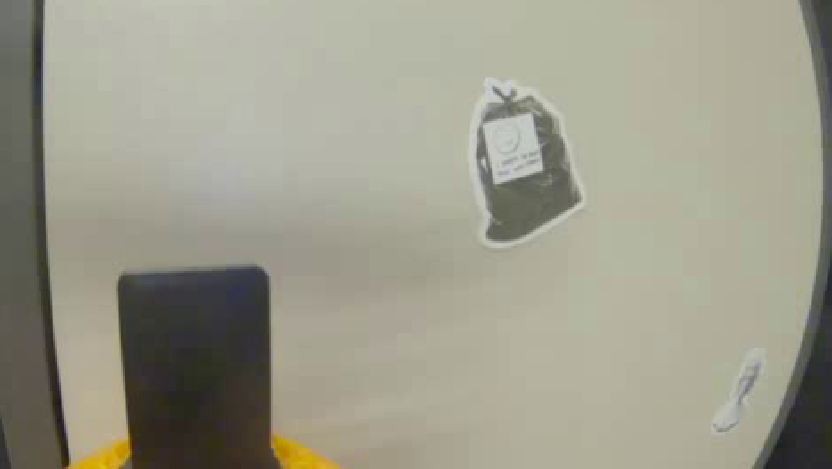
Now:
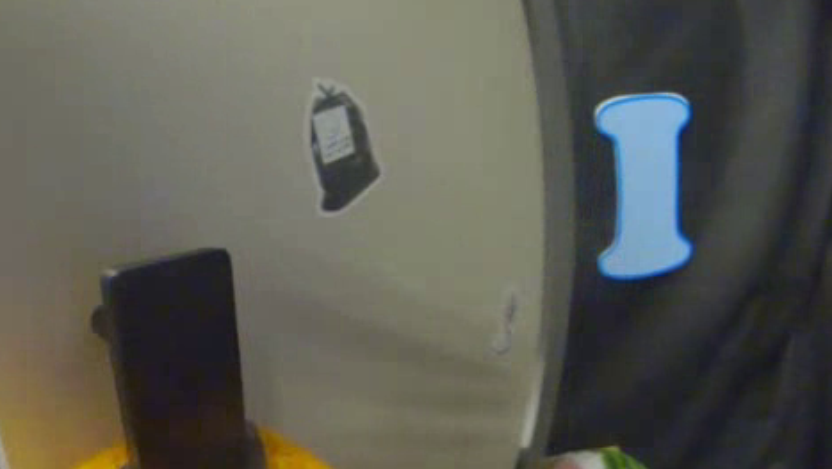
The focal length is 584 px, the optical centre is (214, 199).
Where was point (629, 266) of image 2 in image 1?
hidden
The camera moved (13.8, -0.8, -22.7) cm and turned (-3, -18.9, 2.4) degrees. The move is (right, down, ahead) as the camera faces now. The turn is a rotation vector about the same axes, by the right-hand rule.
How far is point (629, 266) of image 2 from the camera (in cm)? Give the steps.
In image 1: hidden, so can't triangulate
Depth by eye ~ 70.0 cm
